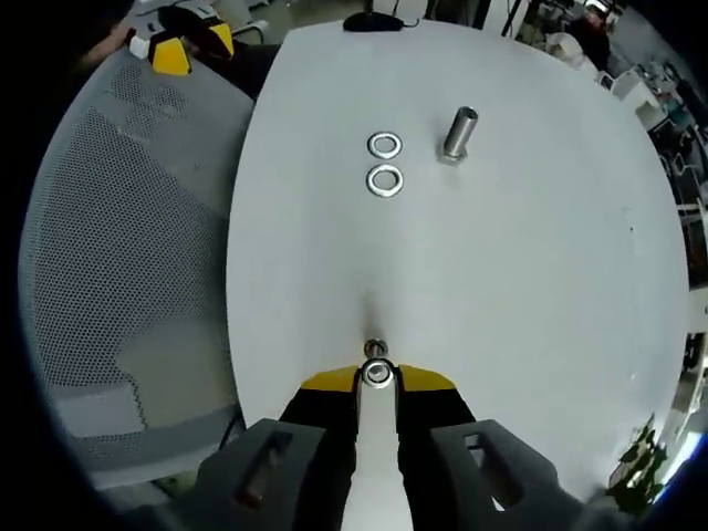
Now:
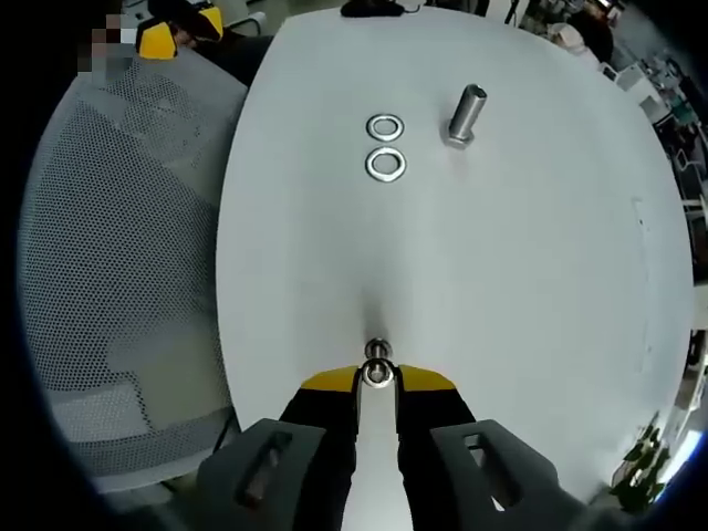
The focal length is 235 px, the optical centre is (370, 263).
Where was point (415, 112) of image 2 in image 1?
[412, 130]
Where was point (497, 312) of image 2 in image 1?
[487, 317]
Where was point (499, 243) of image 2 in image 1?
[489, 253]
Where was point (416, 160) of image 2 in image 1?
[413, 177]
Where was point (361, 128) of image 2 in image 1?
[362, 146]
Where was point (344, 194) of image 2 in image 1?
[346, 208]
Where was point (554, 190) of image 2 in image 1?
[544, 202]
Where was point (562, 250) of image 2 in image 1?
[551, 258]
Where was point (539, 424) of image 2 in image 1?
[532, 424]
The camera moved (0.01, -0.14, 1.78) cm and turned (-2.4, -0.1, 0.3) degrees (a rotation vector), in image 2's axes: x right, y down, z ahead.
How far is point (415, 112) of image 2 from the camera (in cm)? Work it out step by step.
In image 1: (412, 130)
Lens distortion: too large to triangulate
Depth ≈ 20.4 cm
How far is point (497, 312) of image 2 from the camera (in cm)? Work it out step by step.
In image 1: (487, 317)
Lens distortion: too large to triangulate
Depth ≈ 17.8 cm
